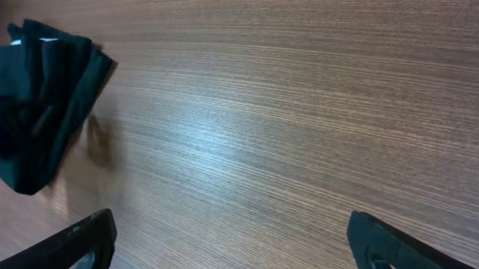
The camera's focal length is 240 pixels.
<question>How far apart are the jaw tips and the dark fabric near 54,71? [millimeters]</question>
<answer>429 mm</answer>
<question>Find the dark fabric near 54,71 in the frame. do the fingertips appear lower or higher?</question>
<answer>lower</answer>
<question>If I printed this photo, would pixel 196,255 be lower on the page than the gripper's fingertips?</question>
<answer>yes</answer>
